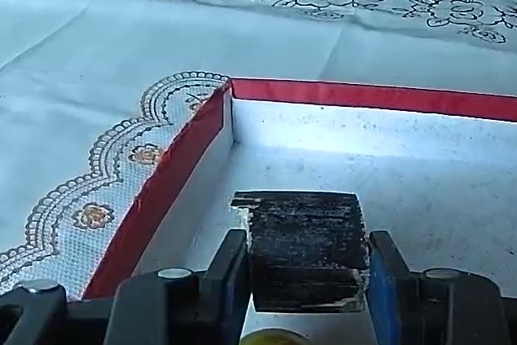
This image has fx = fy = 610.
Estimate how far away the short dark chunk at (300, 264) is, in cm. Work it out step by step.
Real span ≈ 3.0 cm
Opposite edges: (300, 191), (300, 312)
Apparent span = 312 − 191 = 121 px
Depth = focal length × real span / apparent span = 610 × 3.0 / 121 = 15.1 cm
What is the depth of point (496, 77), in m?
0.38
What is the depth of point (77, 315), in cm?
9.3
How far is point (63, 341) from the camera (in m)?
0.09
